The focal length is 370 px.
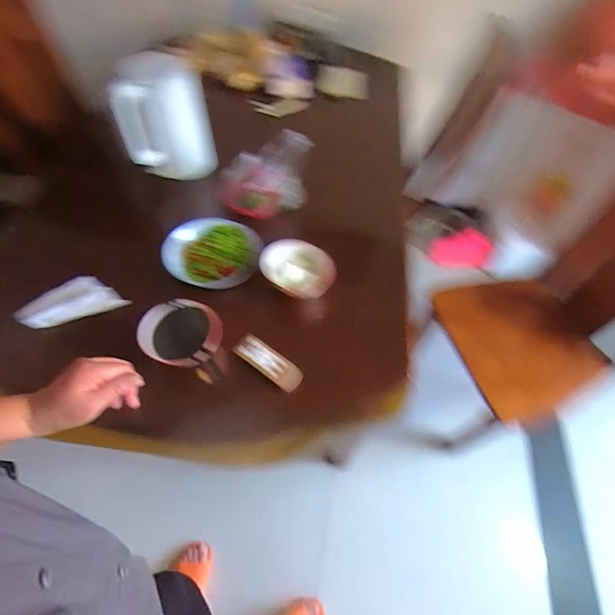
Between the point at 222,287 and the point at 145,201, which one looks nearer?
the point at 222,287

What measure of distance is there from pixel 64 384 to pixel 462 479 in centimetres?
120.4

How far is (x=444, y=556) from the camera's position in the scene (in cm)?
114.2

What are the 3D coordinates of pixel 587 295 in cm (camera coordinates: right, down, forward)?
(78.6, -3.5, 102.8)

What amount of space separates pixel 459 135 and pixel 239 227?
824mm

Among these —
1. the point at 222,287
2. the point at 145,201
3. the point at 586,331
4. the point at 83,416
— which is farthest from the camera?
the point at 145,201

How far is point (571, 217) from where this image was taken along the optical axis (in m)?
1.570

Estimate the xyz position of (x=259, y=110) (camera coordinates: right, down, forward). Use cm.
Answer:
(-14.8, -60.0, 111.7)

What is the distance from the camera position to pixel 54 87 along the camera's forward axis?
1.181 metres

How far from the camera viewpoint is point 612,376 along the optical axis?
1.051 m

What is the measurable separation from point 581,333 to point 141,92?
1.286m

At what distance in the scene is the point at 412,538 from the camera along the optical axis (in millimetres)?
1188

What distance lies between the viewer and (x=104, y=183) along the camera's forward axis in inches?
53.18

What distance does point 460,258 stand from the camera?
71.30 inches

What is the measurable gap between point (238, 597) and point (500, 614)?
75.0 cm

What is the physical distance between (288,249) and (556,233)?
147.9cm

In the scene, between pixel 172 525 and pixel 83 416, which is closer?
pixel 83 416

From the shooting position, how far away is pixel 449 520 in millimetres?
1182

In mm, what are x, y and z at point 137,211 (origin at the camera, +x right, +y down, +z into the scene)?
(-654, -369, 1406)

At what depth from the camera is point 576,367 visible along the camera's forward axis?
3.339 ft

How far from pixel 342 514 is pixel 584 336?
0.938m

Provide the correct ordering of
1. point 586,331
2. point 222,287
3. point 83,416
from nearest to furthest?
point 83,416
point 222,287
point 586,331

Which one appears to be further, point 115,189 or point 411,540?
point 115,189
